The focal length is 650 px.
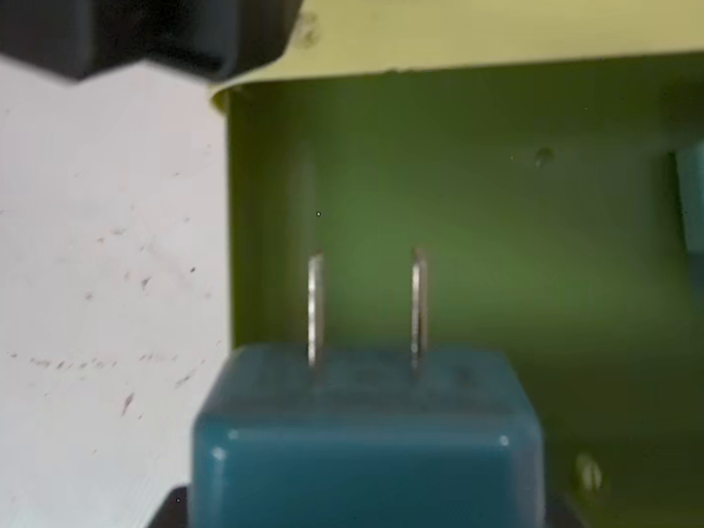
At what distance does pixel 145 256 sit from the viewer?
40.0cm

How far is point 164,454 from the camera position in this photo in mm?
385

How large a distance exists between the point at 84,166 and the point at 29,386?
0.123m

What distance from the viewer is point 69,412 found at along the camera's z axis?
396mm

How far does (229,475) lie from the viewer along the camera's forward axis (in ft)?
0.246

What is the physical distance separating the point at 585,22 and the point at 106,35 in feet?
0.387

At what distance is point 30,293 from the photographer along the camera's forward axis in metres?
0.409

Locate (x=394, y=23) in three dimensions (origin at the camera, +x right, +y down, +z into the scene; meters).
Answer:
(0.011, -0.060, 0.167)

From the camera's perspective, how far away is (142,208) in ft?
1.323

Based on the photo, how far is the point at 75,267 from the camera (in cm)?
40.6

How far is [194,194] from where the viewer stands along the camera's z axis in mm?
398

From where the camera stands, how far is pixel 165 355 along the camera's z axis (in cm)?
39.2

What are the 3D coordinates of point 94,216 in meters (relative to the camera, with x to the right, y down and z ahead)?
(-0.156, -0.030, 0.408)

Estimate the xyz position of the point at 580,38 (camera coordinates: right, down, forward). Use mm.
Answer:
(60, -55, 162)
